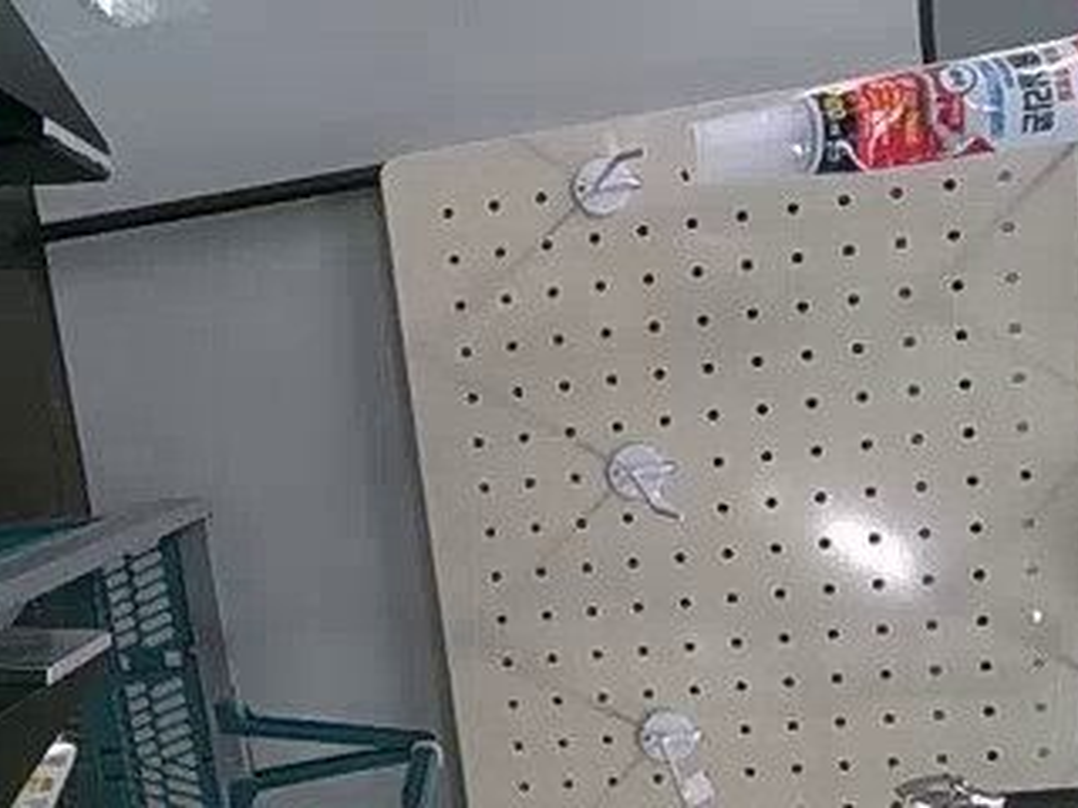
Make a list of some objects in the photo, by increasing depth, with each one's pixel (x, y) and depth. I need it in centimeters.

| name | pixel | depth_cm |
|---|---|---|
| white adhesive hook | [604, 186] | 44.0 |
| white adhesive hook | [638, 473] | 45.2 |
| white adhesive hook | [668, 738] | 46.4 |

